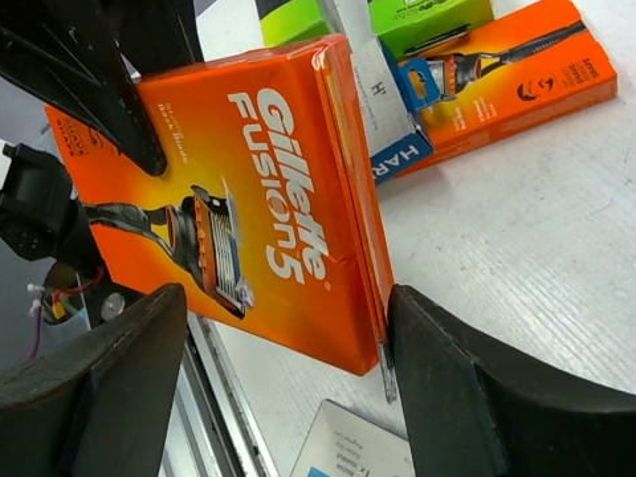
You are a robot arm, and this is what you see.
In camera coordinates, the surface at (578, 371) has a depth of 326 mm.
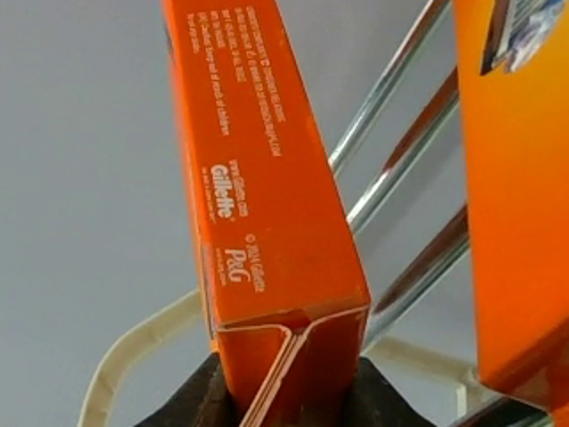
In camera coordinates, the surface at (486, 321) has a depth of 89 mm.
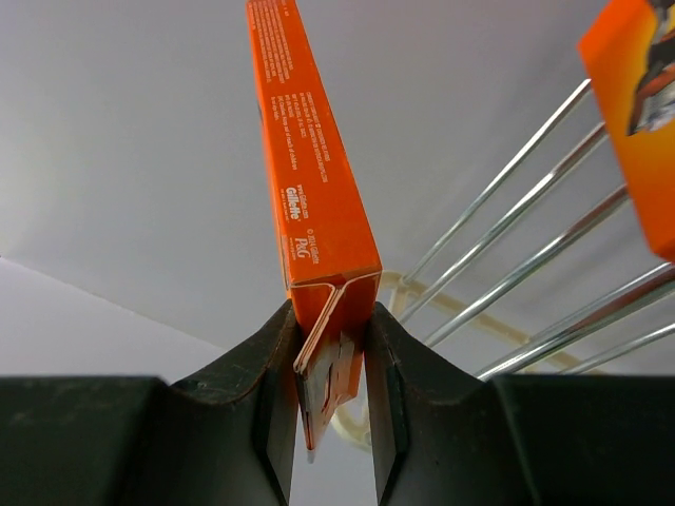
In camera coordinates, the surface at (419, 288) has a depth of 457 mm.
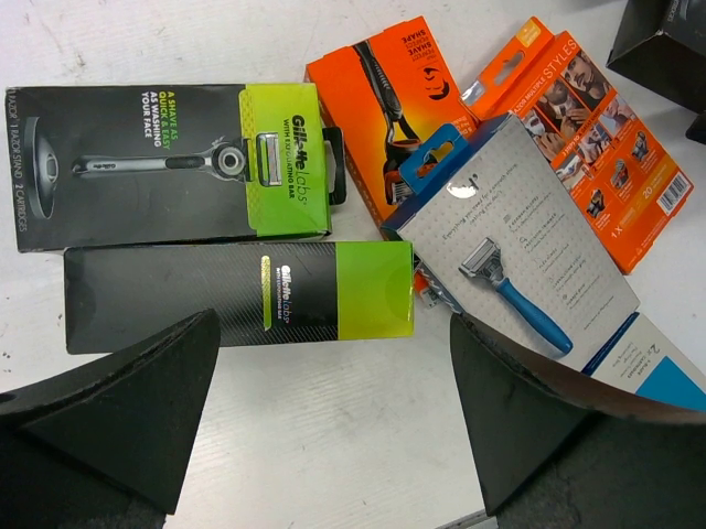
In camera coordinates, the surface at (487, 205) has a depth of 284 mm.
